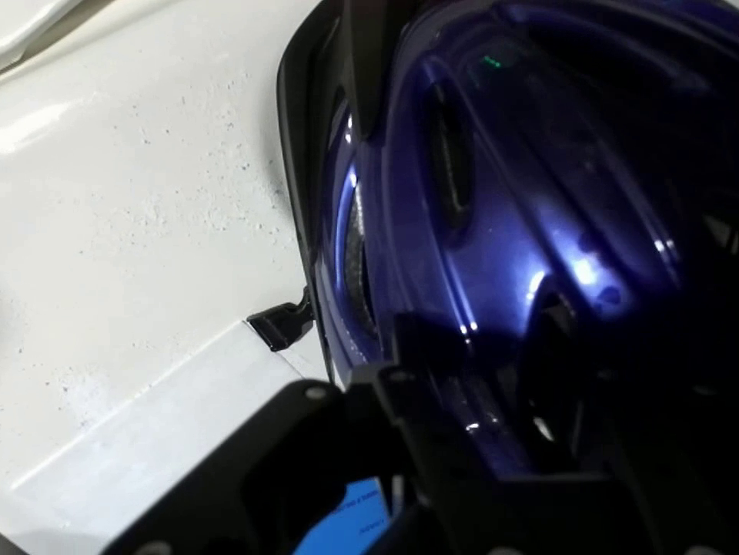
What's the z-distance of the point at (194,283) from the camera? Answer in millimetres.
289 millimetres, roughly.
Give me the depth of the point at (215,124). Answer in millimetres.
Somewhere near 258 millimetres.
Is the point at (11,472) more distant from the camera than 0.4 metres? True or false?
false
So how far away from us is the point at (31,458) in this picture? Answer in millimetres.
The depth is 315 millimetres.
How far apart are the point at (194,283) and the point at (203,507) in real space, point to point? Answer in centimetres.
Roughly 21.4 centimetres.
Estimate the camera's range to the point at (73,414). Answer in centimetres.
The camera is 30.9 centimetres from the point at (73,414).
